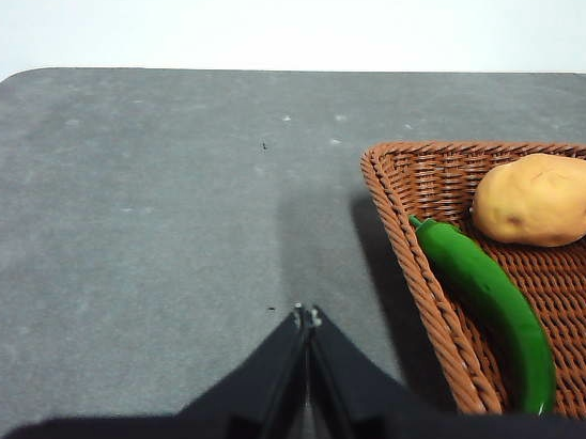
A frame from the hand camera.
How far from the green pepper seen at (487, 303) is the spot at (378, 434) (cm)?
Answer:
22.4 cm
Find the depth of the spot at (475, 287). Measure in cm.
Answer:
27.0 cm
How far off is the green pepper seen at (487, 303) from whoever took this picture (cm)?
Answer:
26.2 cm
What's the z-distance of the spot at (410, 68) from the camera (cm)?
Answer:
76.6 cm
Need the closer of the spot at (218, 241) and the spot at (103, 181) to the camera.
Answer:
the spot at (218, 241)
